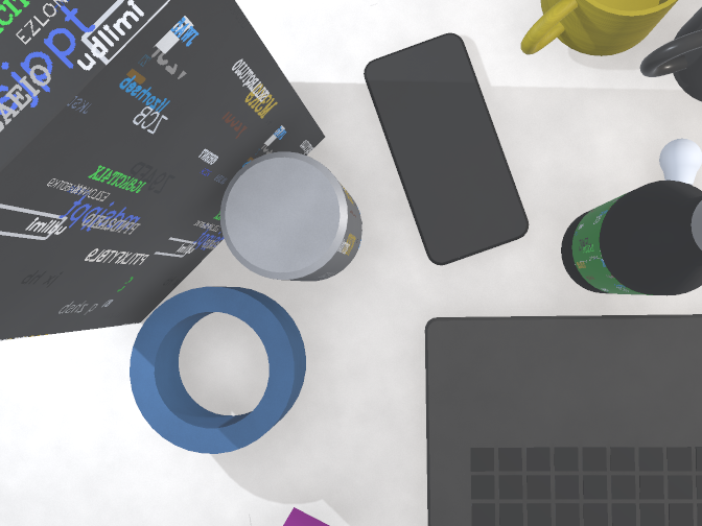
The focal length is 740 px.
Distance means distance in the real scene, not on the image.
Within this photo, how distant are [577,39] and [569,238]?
138mm

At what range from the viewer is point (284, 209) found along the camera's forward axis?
0.425 m

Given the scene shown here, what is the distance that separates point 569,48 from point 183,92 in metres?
0.319

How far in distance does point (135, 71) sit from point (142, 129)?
0.141 ft

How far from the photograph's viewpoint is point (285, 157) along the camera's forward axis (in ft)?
1.398

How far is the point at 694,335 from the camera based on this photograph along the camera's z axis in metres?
0.494

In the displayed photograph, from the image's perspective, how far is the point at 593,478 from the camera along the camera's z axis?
496mm

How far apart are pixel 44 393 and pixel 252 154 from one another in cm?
25.3

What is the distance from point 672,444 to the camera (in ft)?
1.617

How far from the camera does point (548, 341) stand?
50.3 cm

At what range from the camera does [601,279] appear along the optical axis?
1.418 feet

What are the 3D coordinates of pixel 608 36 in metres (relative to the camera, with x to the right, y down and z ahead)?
(0.168, -0.149, 0.477)

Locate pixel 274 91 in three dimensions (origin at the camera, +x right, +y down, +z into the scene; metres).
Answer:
(-0.040, -0.089, 0.387)

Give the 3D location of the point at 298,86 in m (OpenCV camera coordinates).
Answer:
(-0.038, -0.128, 0.539)

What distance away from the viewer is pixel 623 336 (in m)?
0.498

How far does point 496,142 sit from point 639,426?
218mm

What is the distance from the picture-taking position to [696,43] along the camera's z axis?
432mm
